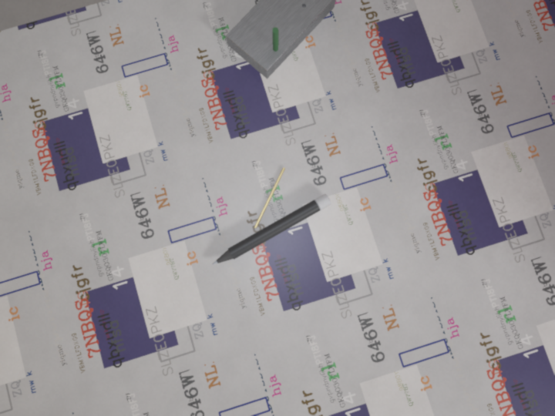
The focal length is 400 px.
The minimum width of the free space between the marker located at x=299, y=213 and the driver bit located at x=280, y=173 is 6 millimeters.
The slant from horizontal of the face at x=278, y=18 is 0 degrees.
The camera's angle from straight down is 6 degrees.
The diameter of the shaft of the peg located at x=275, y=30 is 6 millimeters.
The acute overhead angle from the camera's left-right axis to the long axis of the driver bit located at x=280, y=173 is 65 degrees.
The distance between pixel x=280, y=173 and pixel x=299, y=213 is 52 millimeters.
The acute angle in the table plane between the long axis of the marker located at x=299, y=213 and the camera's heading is 61 degrees.
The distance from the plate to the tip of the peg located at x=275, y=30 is 38 millimeters.
